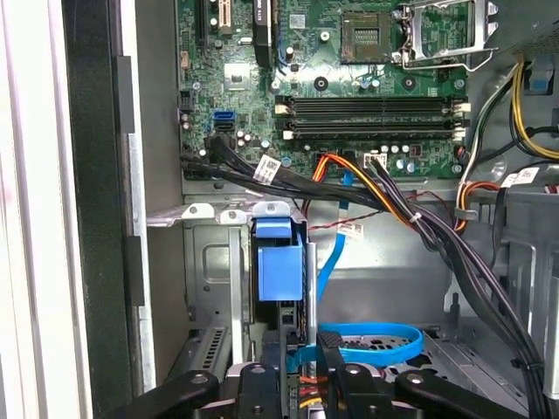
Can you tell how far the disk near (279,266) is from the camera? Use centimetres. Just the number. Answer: 16.5
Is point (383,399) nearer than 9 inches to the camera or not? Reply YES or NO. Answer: YES.
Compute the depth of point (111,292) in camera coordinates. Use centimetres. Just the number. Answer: 14.9
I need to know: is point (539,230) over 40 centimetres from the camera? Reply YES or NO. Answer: NO.
